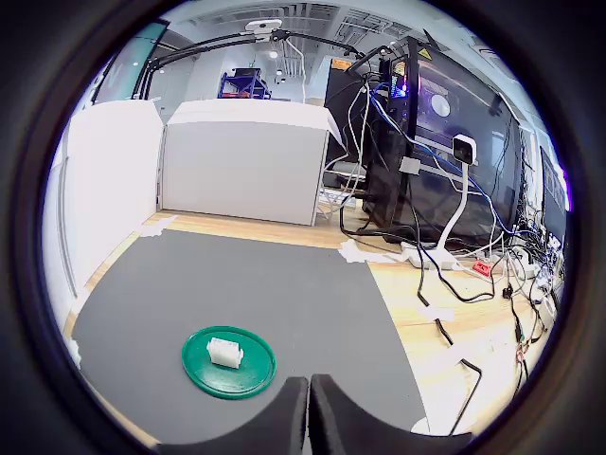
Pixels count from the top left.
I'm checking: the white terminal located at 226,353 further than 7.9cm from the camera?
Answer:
yes
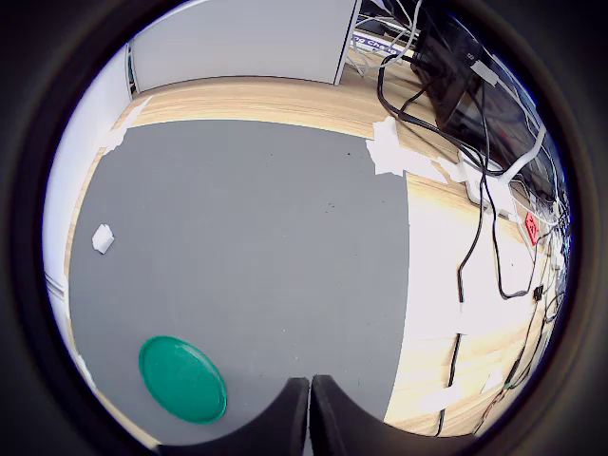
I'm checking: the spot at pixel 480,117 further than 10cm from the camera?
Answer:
yes
